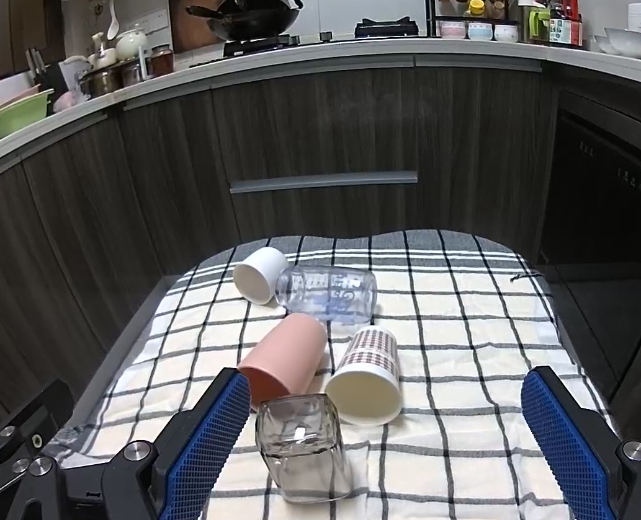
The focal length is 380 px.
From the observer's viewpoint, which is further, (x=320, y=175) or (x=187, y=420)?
(x=320, y=175)

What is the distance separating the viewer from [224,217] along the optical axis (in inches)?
49.17

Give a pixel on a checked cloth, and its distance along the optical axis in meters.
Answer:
(442,493), 0.268 meters

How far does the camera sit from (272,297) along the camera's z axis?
53.0 centimetres

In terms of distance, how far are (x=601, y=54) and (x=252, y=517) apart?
2.958 feet

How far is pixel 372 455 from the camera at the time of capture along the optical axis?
0.316 metres

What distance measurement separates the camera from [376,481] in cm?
29.1

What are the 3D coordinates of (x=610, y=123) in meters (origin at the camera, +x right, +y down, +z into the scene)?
(0.570, -0.289, 0.570)

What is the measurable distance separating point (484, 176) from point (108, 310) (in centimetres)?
124.0

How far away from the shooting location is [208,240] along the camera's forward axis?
1.307 meters

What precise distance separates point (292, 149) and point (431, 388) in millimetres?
870

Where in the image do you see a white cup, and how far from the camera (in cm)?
(260,273), 51.0 cm

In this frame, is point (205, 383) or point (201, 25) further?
point (201, 25)

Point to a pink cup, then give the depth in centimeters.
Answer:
(287, 357), 36.2 centimeters

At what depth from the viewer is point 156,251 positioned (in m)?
1.378

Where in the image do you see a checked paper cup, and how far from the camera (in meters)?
(368, 375), 0.321 meters

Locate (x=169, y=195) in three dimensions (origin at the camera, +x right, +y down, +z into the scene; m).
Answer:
(-0.529, -0.220, 1.237)

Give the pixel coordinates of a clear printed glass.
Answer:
[331, 295]

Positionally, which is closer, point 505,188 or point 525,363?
point 525,363

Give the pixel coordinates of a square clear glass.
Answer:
(306,450)

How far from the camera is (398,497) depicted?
27.4 cm

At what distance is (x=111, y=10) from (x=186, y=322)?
1.655m

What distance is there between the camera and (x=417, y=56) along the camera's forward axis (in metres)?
0.879
